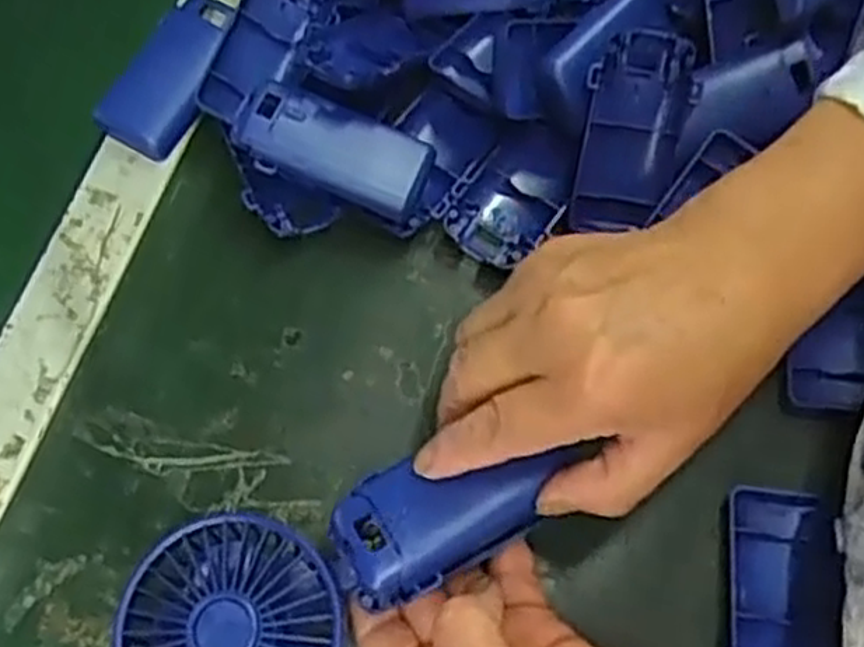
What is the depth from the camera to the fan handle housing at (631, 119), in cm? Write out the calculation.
Edge pixels: (652, 30), (613, 231)
True span across the line of sight ≈ 9.5 cm
Span in the image = √((652 − 613)² + (231 − 30)²) = 205 px
Focal length ≈ 990 px
Depth = focal length × true span ÷ span in the image = 990 × 9.5 ÷ 205 = 45.9 cm
